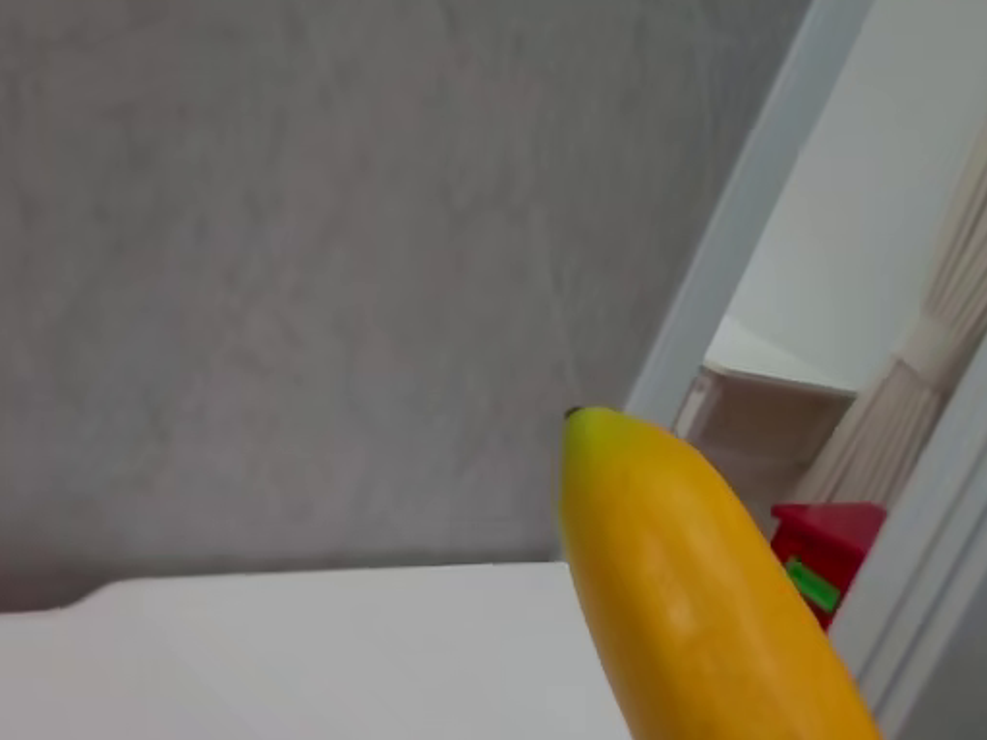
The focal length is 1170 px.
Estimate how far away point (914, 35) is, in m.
1.916
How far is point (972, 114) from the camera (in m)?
1.878
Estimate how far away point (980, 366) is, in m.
1.557
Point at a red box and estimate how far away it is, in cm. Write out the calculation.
Location: (821, 540)
Endpoints: (779, 528), (856, 569)
Apparent span = √((856 - 779)² + (569 - 528)²) = 87 px
Actual span ≈ 11.7 cm
Depth = focal length × actual span / apparent span = 1170 × 11.7 / 87 = 157.3 cm
